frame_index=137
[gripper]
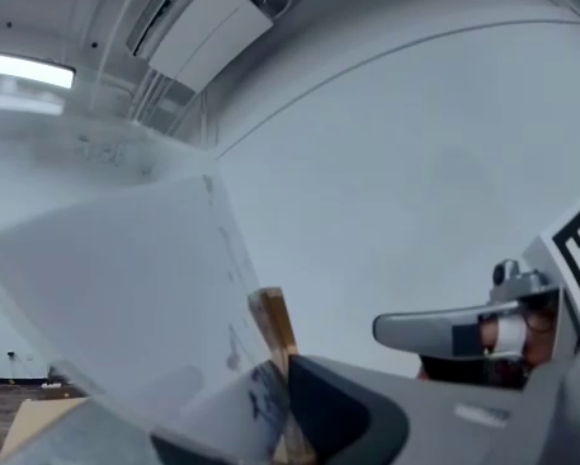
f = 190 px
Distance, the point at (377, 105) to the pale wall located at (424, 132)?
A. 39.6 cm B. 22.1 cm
B
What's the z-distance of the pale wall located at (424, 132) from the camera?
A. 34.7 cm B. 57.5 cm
B
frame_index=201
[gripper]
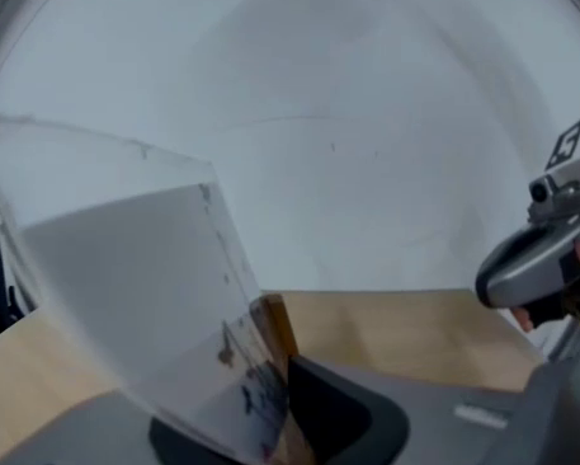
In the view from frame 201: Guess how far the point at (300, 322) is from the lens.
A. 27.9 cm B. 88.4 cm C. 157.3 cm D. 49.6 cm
A
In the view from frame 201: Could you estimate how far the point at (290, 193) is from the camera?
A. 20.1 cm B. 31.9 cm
B
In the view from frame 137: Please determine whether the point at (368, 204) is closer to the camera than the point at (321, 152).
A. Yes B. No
A
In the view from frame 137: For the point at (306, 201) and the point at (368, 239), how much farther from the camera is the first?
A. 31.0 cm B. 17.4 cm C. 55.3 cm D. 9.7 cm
B
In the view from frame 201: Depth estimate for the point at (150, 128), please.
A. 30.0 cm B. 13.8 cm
A
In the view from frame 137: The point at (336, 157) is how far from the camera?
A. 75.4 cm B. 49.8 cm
A
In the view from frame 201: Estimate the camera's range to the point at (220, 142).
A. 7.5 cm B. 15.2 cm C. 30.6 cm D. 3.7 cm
C
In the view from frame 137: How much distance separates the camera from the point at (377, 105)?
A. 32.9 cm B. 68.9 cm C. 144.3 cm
B
